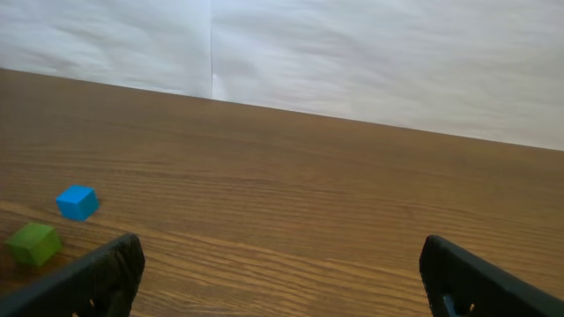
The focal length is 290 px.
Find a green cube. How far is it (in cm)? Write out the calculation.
Position in the image: (33, 244)
Edge pixels: (22, 227), (47, 260)
Span in the image = √((47 - 22)² + (260 - 227)²) = 41 px
Actual span ≈ 3.9 cm
Distance = focal length × actual span / span in the image = 290 × 3.9 / 41 = 27.6 cm
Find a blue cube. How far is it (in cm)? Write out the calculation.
Position in the image: (77, 202)
Edge pixels: (77, 185), (77, 220)
Span in the image = 220 - 185 = 35 px
Actual span ≈ 4.0 cm
Distance = focal length × actual span / span in the image = 290 × 4.0 / 35 = 33.1 cm
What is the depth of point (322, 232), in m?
0.342
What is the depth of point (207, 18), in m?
0.558
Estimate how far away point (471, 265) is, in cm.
7.2
